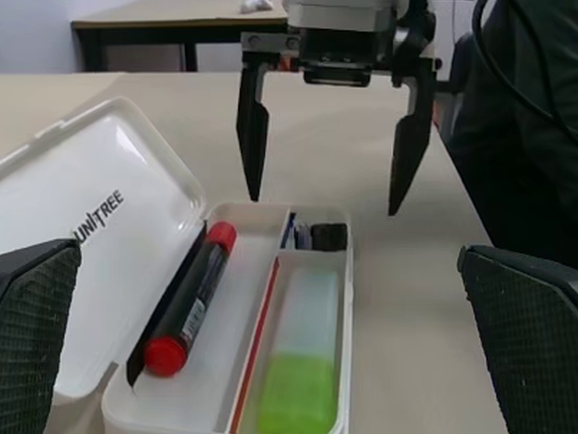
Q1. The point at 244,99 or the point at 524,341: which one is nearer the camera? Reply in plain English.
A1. It looks like the point at 524,341 is nearer.

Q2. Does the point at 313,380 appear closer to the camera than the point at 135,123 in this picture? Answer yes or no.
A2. Yes.

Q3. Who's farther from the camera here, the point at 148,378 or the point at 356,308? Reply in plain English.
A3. That would be the point at 356,308.

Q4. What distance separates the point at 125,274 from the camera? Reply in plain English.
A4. Depth: 262 millimeters.

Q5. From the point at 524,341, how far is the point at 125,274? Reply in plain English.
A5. About 210 millimeters, straight-line.

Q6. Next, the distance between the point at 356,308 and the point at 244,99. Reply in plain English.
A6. They're about 125 millimeters apart.

